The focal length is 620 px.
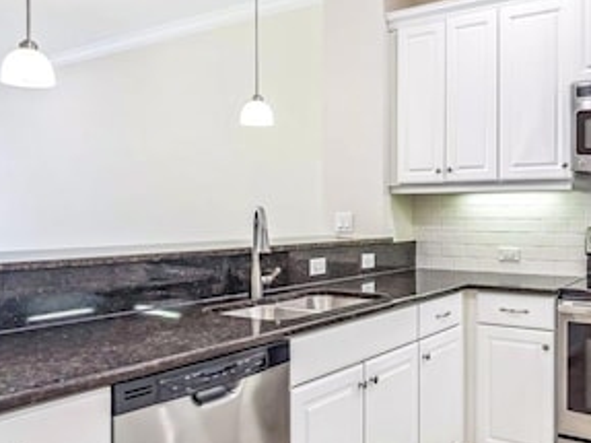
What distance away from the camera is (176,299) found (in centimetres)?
244

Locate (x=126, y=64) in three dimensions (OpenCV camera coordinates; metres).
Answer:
(-1.49, -1.40, 5.63)

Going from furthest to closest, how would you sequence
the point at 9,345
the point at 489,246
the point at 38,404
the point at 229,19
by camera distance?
the point at 229,19, the point at 489,246, the point at 9,345, the point at 38,404

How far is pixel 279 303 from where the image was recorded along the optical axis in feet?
9.09

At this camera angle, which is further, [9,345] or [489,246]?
[489,246]

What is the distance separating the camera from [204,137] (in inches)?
197

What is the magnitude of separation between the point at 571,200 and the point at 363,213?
1.16 meters

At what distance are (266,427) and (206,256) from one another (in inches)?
33.5

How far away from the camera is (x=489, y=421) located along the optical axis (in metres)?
3.01

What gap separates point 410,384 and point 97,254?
4.50ft

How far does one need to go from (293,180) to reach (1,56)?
3832 millimetres

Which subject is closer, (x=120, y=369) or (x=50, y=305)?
(x=120, y=369)

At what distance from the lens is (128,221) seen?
5.61m

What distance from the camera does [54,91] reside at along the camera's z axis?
6381 mm

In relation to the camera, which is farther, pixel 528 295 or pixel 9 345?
pixel 528 295

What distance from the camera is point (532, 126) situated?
306cm

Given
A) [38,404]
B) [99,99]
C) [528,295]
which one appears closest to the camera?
[38,404]

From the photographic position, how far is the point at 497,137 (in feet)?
10.4

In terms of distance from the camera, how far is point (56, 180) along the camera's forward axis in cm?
632

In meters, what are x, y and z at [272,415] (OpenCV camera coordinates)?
(-0.06, 0.59, 1.93)

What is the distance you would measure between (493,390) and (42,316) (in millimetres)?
2069

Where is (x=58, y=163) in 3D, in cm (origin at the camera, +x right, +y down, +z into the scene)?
(-231, -58, 629)

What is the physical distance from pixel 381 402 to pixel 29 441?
4.66 ft
